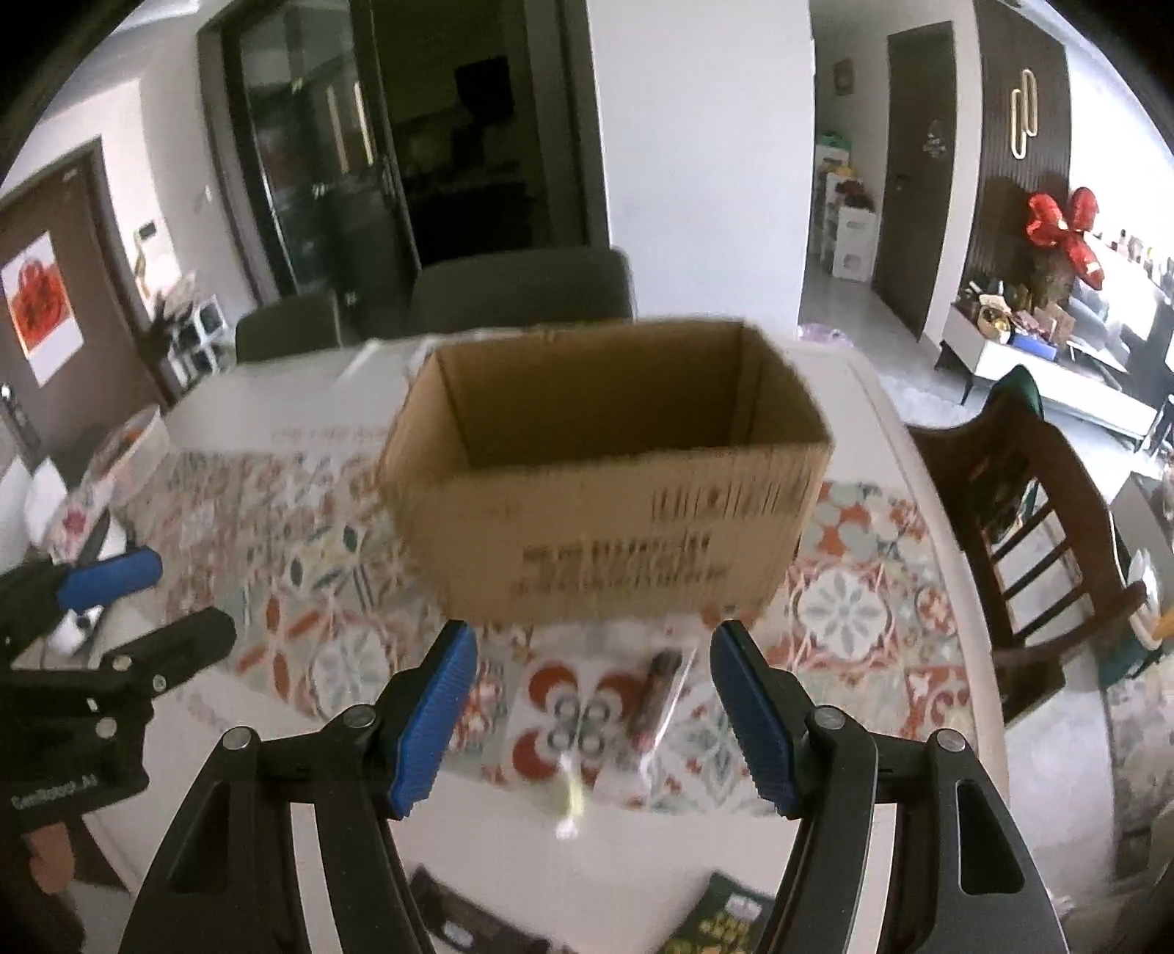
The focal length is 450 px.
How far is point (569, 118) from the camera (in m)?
0.978
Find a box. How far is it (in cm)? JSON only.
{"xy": [601, 472], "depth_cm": 19.7}
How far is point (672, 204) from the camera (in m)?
1.061
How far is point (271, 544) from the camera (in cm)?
38.7
